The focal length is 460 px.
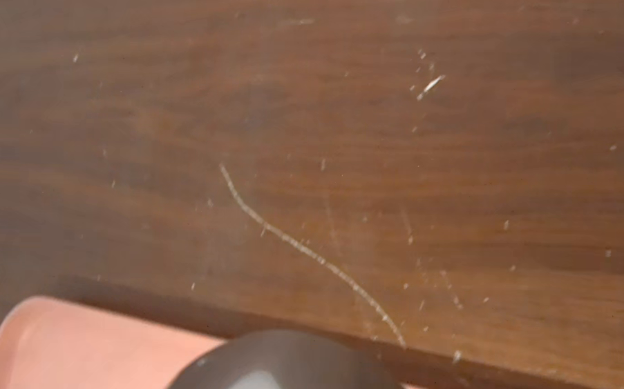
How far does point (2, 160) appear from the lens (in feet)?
1.27

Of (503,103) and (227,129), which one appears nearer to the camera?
(503,103)

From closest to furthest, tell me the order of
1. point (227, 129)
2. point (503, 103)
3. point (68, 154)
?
point (503, 103) → point (227, 129) → point (68, 154)

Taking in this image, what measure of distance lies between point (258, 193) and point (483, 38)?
0.14m

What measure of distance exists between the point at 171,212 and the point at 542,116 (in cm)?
21.3

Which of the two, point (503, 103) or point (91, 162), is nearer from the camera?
point (503, 103)

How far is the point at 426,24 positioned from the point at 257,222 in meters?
0.13

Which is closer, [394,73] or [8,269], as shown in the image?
[394,73]

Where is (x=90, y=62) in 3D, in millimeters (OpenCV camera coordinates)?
(-145, -84, 366)

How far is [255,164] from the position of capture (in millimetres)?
273

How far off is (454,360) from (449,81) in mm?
124

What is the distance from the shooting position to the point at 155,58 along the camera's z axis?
1.095ft

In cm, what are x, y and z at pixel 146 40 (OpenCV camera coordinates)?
(-10.4, -9.5, 34.3)

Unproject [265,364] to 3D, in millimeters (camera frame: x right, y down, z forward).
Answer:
(-8, 29, 89)

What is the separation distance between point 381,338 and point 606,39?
164 mm

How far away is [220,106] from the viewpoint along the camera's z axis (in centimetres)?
29.6

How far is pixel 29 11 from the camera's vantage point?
41.7 cm

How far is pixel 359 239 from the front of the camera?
229mm

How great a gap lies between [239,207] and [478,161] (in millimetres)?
134

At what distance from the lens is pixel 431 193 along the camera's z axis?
21.5 centimetres

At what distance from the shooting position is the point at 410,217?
0.713 feet

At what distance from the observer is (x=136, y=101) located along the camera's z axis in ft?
1.09

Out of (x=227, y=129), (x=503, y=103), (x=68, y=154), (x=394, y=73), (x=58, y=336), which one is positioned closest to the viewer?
(x=503, y=103)
